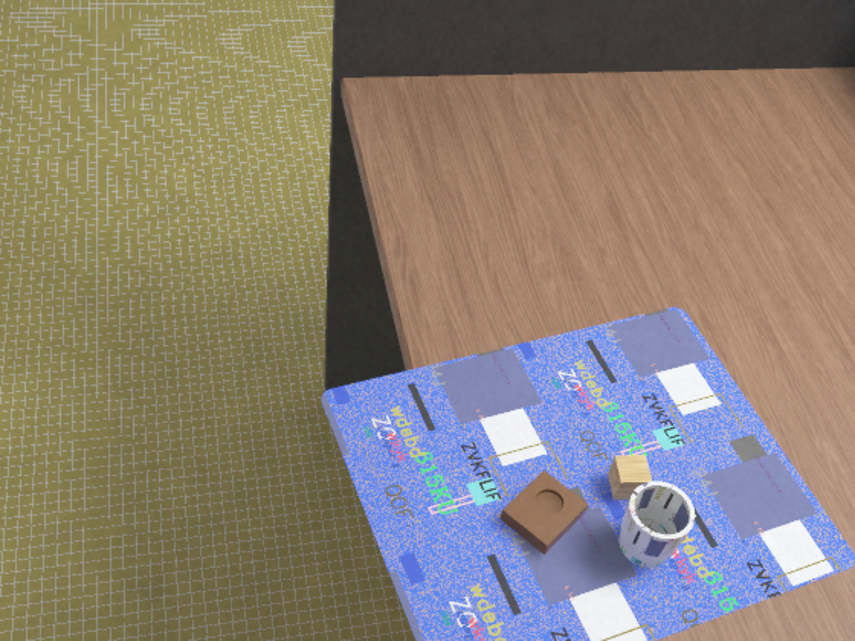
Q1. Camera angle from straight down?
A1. about 42°

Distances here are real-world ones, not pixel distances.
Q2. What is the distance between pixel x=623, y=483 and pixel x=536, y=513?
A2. about 9.0 centimetres

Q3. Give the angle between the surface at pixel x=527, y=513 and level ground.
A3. about 1°

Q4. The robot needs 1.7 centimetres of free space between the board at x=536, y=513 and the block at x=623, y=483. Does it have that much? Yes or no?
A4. yes

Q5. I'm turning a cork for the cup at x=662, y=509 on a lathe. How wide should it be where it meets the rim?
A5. about 5.2 centimetres

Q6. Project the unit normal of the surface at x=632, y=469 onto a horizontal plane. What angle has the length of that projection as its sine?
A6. about 0°

